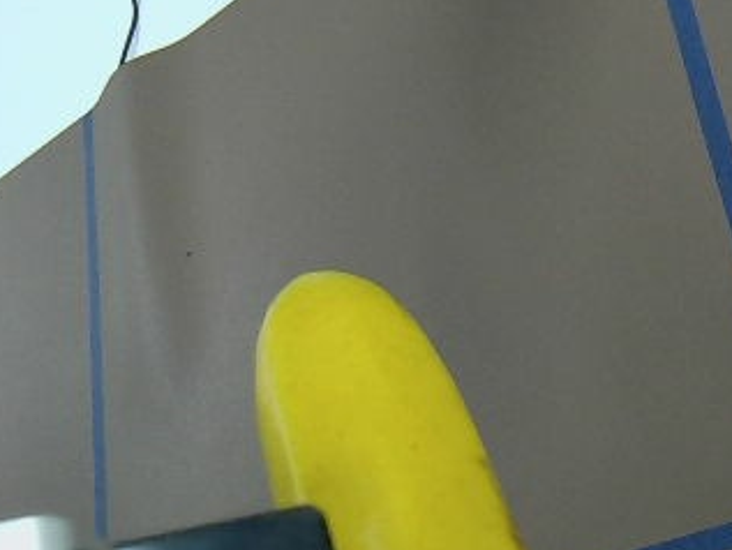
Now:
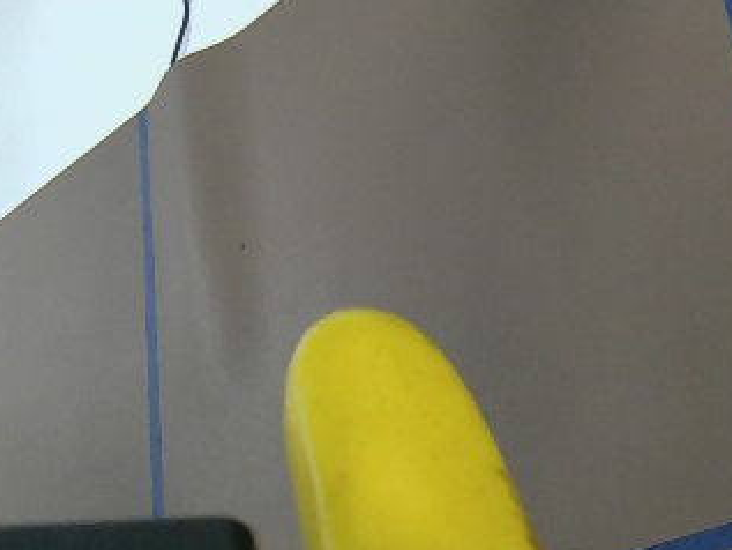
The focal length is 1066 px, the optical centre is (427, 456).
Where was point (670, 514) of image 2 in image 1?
[617, 529]
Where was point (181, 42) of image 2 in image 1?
[129, 44]
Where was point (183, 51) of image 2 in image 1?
[131, 54]
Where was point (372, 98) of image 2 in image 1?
[321, 105]
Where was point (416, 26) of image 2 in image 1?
[365, 34]
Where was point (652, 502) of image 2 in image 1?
[599, 517]
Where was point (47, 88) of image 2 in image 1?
out of view
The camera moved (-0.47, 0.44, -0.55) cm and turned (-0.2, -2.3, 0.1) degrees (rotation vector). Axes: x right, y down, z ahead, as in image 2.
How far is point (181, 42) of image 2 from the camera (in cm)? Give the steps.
Match in image 1: (129, 44)
Lens distortion: small
Corrected for the turn = (129, 44) rotated by (0.2, 2.3, -0.1) degrees = (174, 44)
Parallax in x = 174 − 181 = -7 px, too small to triangulate
Depth by eye ≈ 91.2 cm
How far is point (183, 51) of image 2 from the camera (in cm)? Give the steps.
Match in image 1: (131, 54)
Lens distortion: small
Corrected for the turn = (131, 54) rotated by (0.2, 2.3, -0.1) degrees = (176, 54)
Parallax in x = 176 − 183 = -7 px, too small to triangulate
Depth by eye ≈ 90.7 cm
